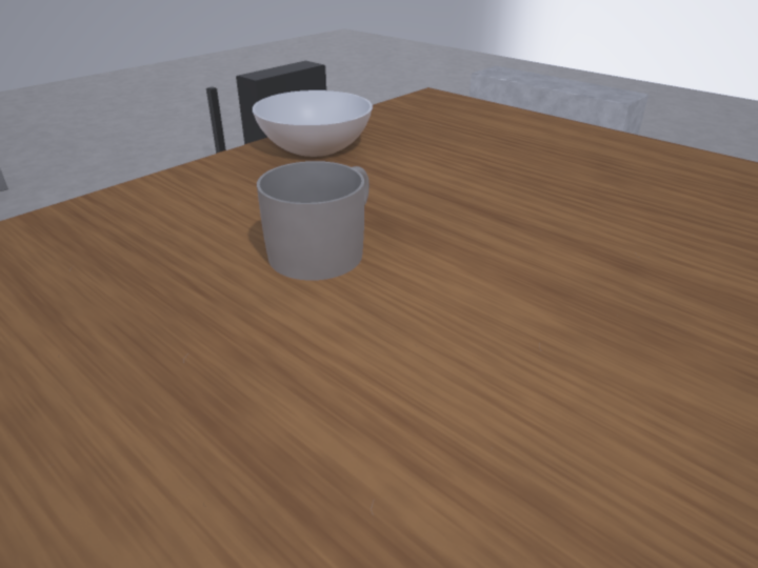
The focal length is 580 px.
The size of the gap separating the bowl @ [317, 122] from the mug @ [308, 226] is 0.145 m.
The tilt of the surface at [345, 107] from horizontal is 65 degrees.
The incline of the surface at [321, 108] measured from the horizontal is 61 degrees.
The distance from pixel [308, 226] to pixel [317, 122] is 0.375 m.
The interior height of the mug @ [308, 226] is 0.063 m.
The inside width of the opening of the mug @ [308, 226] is 0.084 m.
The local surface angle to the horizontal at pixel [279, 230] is 89 degrees.
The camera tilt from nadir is 57 degrees.
